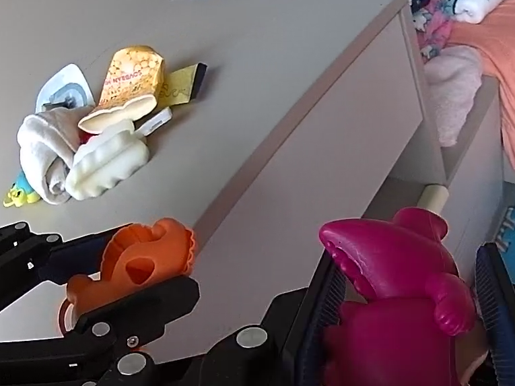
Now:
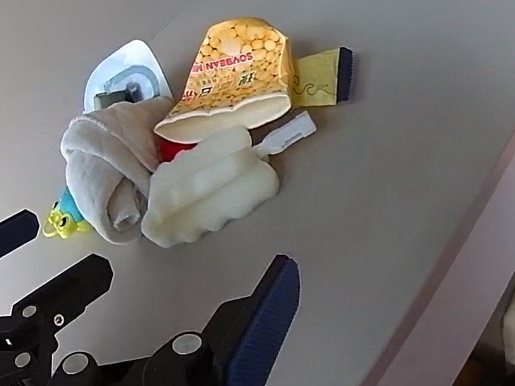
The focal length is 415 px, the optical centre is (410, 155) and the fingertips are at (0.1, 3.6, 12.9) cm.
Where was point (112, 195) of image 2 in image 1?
[48, 167]
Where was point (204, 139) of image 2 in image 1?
[105, 128]
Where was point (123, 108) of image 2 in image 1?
[60, 111]
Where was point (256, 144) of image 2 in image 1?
[136, 130]
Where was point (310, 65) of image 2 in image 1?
[177, 76]
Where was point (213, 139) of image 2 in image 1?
[110, 128]
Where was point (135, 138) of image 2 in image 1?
[66, 130]
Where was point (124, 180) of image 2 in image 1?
[57, 158]
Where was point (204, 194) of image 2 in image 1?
[102, 164]
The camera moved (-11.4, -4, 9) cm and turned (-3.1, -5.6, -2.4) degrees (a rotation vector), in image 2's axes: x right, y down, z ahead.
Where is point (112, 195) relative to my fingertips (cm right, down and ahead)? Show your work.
In image 1: (48, 167)
Lens distortion: too large to triangulate
Depth by eye: about 20.4 cm
Right of the camera: about -18.2 cm
Down from the camera: about 2.4 cm
From the fingertips = (right, down, depth) - fingertips = (-18.2, 2.4, 20.4) - (0.1, 3.6, 12.9) = (-18.3, -1.2, 7.5) cm
If I closed now, would that point be between the fingertips? no
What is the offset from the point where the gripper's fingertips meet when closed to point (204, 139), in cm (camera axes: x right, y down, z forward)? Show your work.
In image 1: (105, 128)
Lens distortion: too large to triangulate
Depth by eye: about 22.0 cm
Right of the camera: about -12.0 cm
Down from the camera: about -0.9 cm
From the fingertips = (right, down, depth) - fingertips = (-12.0, -0.9, 22.0) - (0.1, 3.6, 12.9) = (-12.1, -4.5, 9.1) cm
If I closed now, would that point be between the fingertips? no
